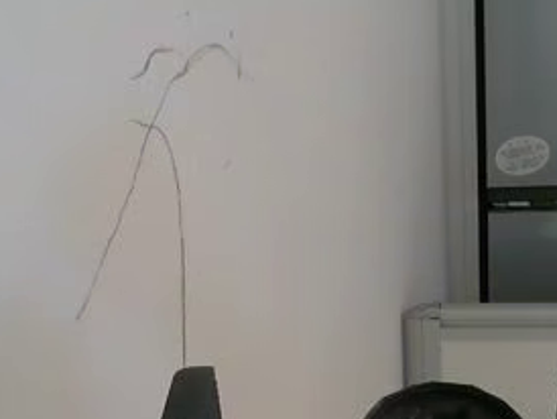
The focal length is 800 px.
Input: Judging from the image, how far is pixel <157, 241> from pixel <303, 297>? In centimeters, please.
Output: 18.5 centimeters.
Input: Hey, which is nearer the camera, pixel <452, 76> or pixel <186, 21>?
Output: Pixel <186, 21>.
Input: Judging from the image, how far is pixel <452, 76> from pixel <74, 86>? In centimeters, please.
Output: 80.5 centimeters.
